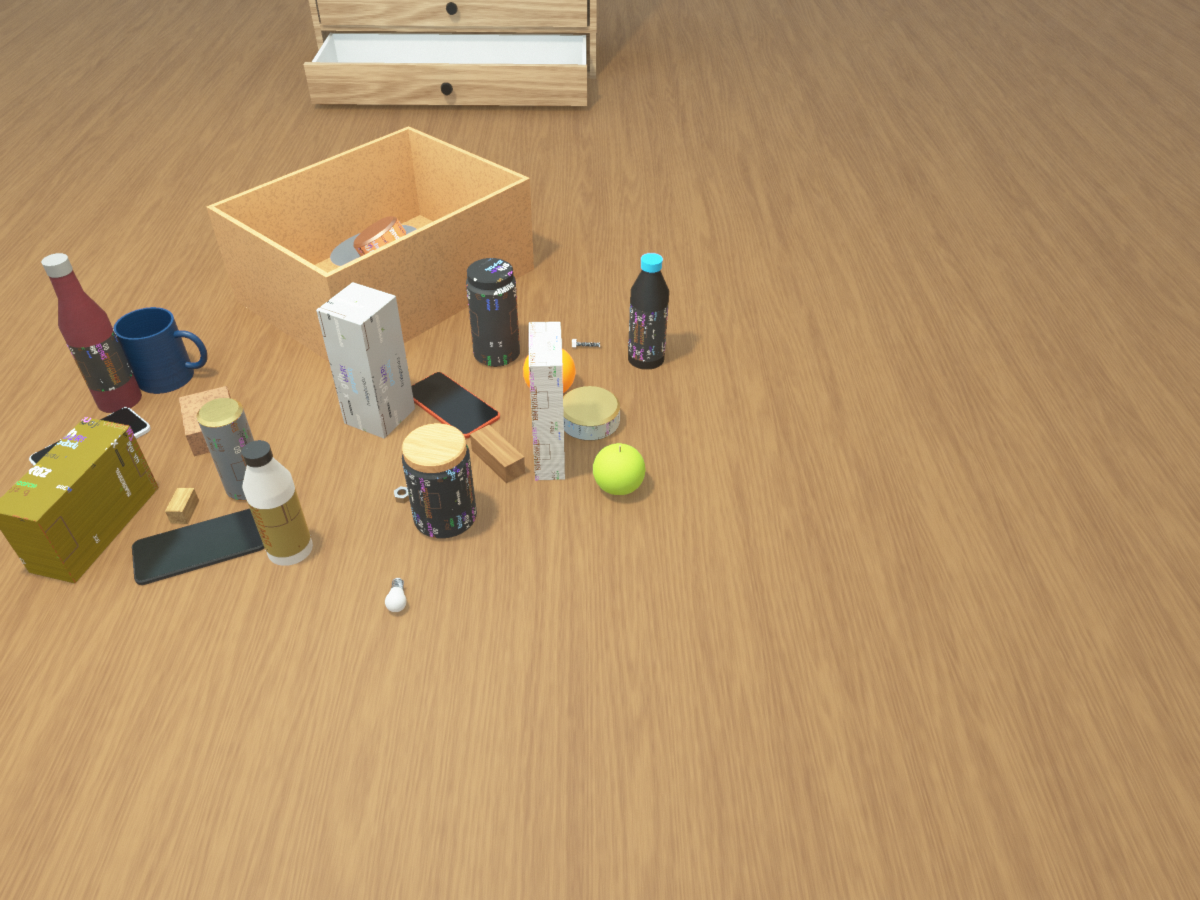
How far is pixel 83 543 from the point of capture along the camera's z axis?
1.04m

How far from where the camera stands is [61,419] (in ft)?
4.10

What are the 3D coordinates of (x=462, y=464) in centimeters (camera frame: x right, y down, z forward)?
(-16.0, 1.7, 103.3)

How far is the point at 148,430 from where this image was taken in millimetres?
1230

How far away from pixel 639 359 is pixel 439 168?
551mm

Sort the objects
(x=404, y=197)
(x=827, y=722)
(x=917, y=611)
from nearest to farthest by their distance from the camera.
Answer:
(x=827, y=722) < (x=917, y=611) < (x=404, y=197)

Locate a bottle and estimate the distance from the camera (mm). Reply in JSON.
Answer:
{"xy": [648, 315], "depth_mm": 1281}

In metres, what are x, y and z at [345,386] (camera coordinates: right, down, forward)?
(-0.342, -0.085, 1.193)

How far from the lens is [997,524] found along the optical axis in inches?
44.23

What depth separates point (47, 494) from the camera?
993mm

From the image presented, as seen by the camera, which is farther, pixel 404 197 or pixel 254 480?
pixel 404 197

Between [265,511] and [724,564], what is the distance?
1.759ft

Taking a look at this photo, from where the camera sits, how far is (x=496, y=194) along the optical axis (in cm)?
139.6

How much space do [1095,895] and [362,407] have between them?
983 millimetres

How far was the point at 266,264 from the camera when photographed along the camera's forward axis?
1321mm

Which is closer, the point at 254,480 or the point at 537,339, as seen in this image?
the point at 254,480

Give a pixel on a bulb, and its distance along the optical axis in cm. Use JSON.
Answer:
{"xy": [396, 596], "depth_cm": 100.1}

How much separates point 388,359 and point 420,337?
23.5 centimetres

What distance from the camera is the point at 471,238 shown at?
4.589ft
